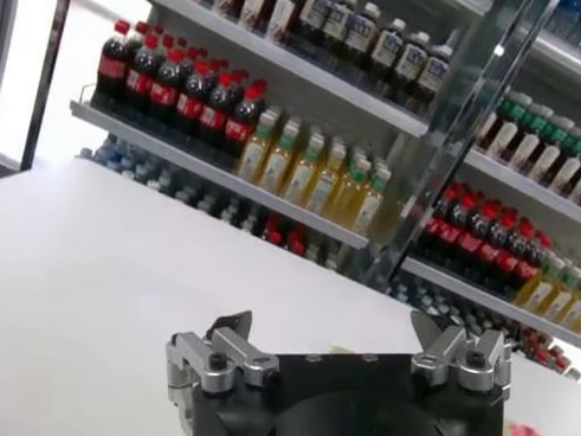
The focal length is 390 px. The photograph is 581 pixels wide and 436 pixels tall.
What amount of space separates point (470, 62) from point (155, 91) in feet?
2.668

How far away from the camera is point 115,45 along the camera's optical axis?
40.23 inches

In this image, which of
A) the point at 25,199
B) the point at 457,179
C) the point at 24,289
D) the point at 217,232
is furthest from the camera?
the point at 457,179

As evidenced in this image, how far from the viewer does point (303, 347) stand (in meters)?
0.439

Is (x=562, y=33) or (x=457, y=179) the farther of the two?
(x=457, y=179)

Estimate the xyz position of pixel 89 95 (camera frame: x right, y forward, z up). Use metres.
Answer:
(-0.537, 1.074, 0.327)

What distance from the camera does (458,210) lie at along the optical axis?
1120 millimetres

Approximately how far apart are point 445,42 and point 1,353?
1231 mm

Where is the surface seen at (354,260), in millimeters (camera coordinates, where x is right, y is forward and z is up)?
(195, 1171, -127)

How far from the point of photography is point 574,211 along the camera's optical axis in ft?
3.467

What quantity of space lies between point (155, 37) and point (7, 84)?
3.218ft

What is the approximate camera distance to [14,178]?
48.3 cm

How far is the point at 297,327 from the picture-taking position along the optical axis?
469 mm

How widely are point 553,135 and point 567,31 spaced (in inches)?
10.76

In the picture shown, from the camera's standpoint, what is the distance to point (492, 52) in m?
0.885

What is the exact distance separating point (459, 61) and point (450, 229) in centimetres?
46.4

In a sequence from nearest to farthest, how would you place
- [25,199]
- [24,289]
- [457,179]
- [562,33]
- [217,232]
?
1. [24,289]
2. [25,199]
3. [217,232]
4. [562,33]
5. [457,179]

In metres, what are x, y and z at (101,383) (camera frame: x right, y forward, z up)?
(-0.143, 0.299, -0.125)

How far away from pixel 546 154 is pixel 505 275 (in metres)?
0.375

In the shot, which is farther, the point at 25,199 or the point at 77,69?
the point at 77,69

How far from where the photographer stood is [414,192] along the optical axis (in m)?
1.002

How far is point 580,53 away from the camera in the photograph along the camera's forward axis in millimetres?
1014

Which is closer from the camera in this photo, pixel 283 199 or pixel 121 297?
pixel 121 297
